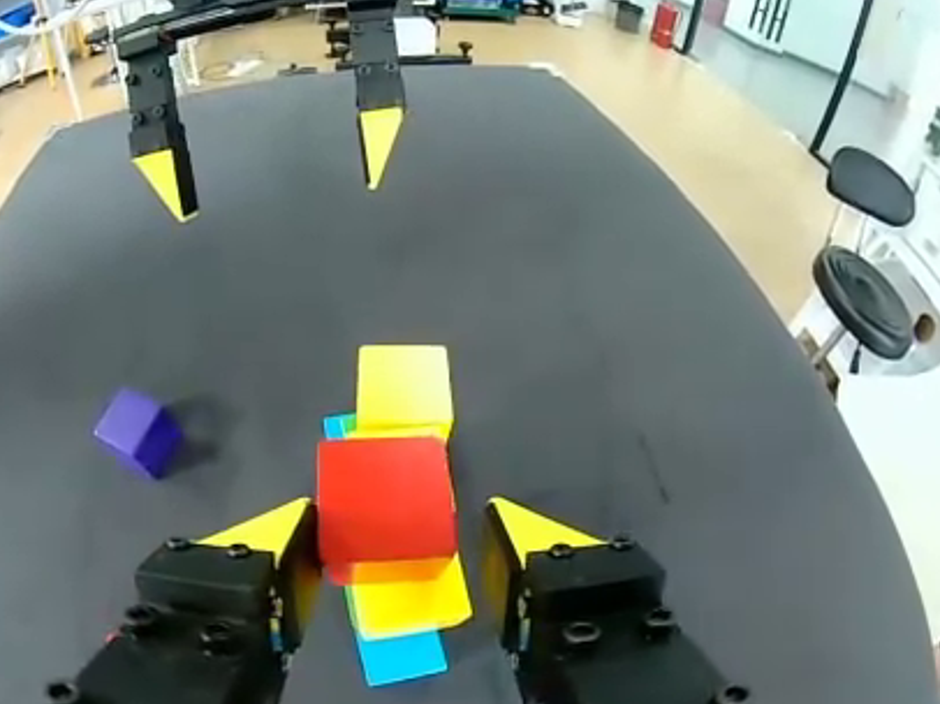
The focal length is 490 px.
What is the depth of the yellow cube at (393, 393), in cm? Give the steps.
Real size: about 2.9 cm
Edges: (357, 393), (450, 393)
Apparent size = 450 - 357 = 93 px
Depth = focal length * real size / apparent size = 490 * 2.9 / 93 = 15.3 cm
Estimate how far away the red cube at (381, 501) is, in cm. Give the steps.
Real size: about 2.9 cm
Edges: (319, 505), (453, 497)
Apparent size = sqrt((453 - 319)^2 + (505 - 497)^2) = 134 px
Depth = focal length * real size / apparent size = 490 * 2.9 / 134 = 10.6 cm
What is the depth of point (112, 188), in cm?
37.7
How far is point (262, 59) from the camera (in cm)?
258.7
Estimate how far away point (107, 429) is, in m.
0.20
